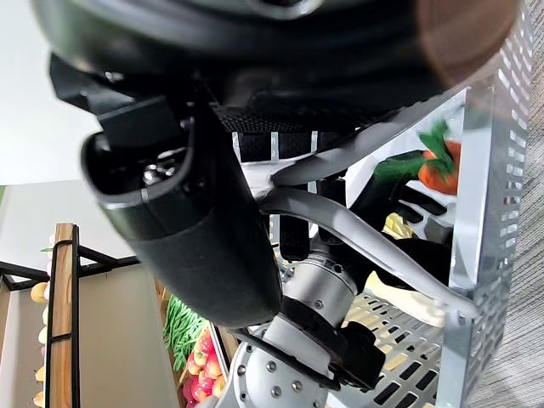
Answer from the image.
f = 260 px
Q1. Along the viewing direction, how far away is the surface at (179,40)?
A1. The camera is 4.4 cm from the surface at (179,40).

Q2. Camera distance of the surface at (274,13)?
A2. Its depth is about 4.1 cm.

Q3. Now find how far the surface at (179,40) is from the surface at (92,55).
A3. About 1.7 cm, straight-line.

